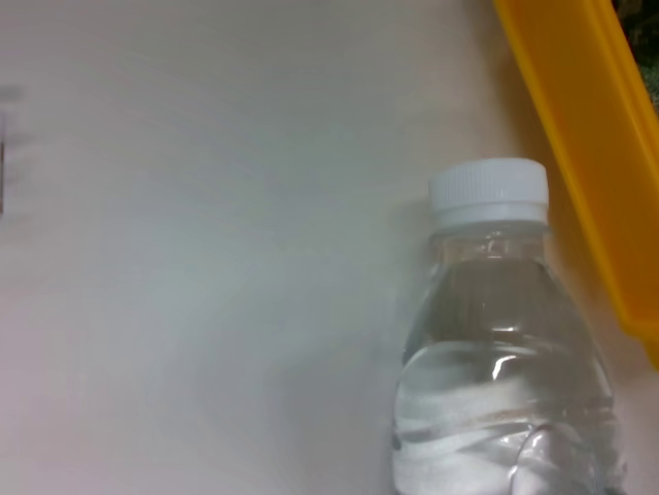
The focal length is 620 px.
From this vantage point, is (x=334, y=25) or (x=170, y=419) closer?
(x=170, y=419)

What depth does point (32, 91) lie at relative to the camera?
0.606ft

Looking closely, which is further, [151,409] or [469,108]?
[469,108]

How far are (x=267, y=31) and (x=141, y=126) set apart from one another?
50mm

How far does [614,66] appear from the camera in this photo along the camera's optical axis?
0.495 ft

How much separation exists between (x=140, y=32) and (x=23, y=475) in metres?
0.132

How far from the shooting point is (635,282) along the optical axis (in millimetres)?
167

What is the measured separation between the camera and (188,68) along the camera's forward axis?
0.194 meters

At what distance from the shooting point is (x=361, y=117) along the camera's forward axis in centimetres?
20.3

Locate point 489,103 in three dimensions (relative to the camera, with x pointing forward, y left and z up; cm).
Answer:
(21.2, -5.2, 4.9)

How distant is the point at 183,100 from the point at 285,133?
0.107 feet

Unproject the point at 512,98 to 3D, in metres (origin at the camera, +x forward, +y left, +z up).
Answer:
(0.214, -0.060, 0.051)

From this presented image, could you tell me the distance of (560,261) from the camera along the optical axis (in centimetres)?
21.1

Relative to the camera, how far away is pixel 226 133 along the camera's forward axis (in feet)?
0.636

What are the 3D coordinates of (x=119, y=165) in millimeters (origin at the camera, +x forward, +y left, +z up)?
(187, 64, 25)

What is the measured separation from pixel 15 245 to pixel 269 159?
0.077 meters

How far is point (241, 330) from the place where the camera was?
0.187 meters

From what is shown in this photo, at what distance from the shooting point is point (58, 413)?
17.5cm

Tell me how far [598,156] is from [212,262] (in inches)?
4.41
